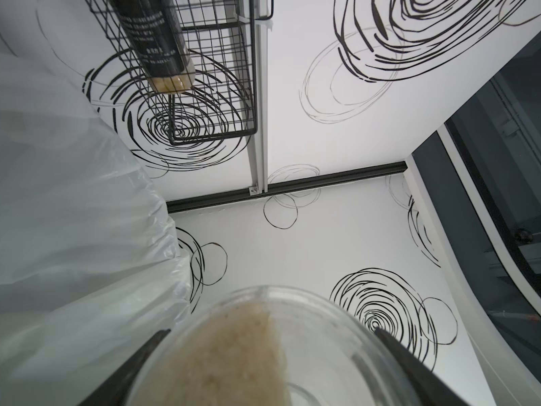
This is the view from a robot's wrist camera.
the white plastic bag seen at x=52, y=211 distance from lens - 0.169 metres.
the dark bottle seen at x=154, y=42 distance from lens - 0.151 metres.
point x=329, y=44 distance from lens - 0.370 metres.
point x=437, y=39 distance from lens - 0.396 metres.
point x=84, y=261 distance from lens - 0.202 metres.
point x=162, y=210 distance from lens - 0.216 metres.
